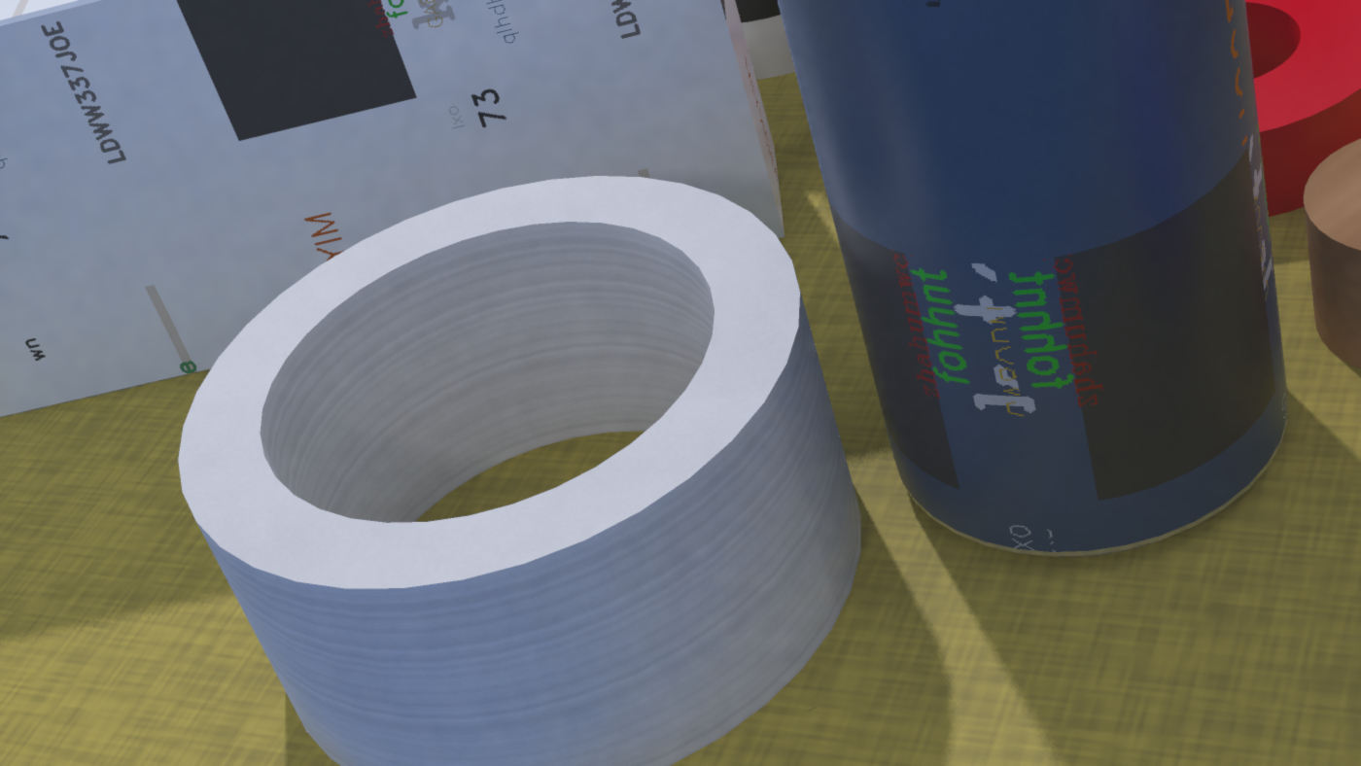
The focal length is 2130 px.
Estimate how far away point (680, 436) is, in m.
0.314
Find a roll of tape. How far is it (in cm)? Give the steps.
Location: (575, 574)
Edge pixels: (224, 575), (832, 409)
Size in the image = √((832 - 224)² + (575 - 409)²) = 630 px
Physical size ≈ 9.8 cm
Distance from the camera = focal length · physical size / size in the image = 2130 · 9.8 / 630 = 33.1 cm
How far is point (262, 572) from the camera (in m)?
0.315
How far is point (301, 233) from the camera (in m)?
0.431
